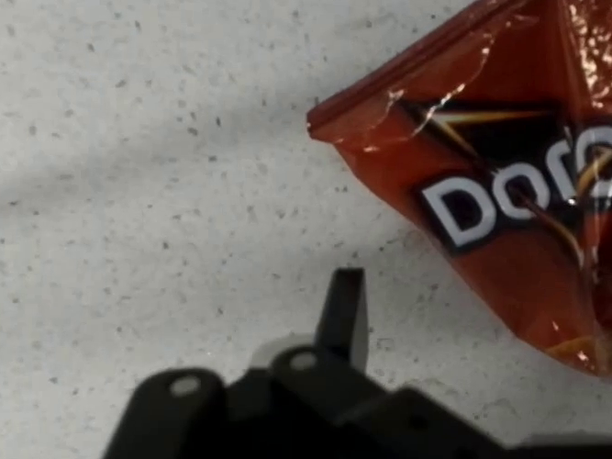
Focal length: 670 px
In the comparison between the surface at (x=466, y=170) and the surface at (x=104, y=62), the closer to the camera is the surface at (x=466, y=170).
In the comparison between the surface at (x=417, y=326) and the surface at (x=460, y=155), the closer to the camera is the surface at (x=460, y=155).
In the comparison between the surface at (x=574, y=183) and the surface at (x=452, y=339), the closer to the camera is the surface at (x=574, y=183).
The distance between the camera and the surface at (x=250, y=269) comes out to twenty-two centimetres.
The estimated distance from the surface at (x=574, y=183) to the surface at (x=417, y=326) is ten centimetres.
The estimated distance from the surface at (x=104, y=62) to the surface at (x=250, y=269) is seven centimetres.
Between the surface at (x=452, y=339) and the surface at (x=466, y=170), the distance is nine centimetres.
